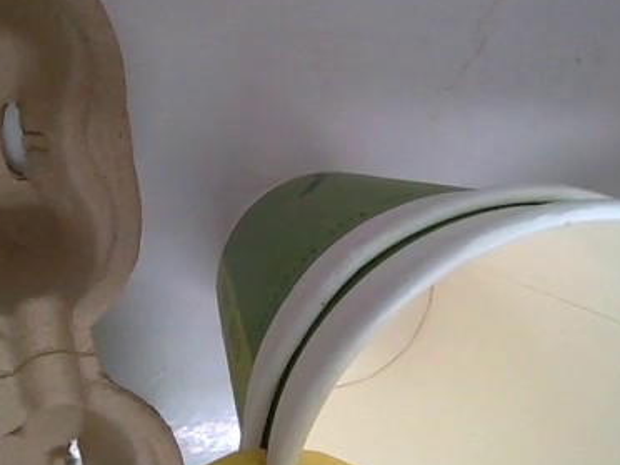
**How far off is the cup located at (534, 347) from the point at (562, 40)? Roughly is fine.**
151 millimetres.

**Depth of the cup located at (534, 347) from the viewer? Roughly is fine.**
147 millimetres.

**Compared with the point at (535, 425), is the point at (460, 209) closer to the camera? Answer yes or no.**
Yes.

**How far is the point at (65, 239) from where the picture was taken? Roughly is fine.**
177 millimetres.

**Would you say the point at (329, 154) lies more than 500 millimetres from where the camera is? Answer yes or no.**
No.

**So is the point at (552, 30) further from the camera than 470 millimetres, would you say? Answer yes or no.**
No.

